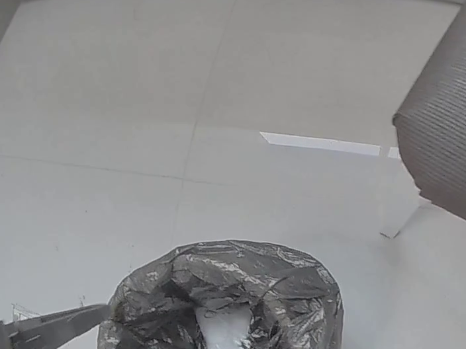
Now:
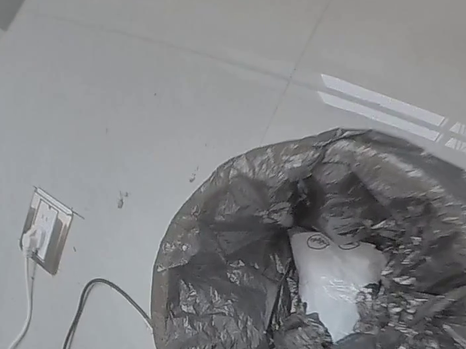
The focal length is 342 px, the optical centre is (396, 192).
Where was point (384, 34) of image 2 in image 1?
[249, 120]
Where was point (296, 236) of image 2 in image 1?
[198, 311]
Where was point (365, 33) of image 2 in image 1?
[233, 124]
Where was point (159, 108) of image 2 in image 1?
[92, 223]
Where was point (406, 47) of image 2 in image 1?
[268, 128]
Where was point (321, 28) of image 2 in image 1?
[199, 128]
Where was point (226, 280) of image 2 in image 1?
out of view
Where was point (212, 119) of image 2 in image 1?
[133, 224]
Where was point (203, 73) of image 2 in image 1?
[118, 186]
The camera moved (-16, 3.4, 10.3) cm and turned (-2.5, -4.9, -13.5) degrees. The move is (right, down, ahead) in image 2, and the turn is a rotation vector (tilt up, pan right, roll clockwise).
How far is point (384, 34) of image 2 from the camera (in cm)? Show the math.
Match in image 1: (249, 120)
Lens distortion: too large to triangulate
Depth by eye ~ 50.2 cm
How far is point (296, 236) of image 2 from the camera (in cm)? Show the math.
Match in image 1: (198, 311)
Lens distortion: too large to triangulate
Depth by eye ~ 33.0 cm
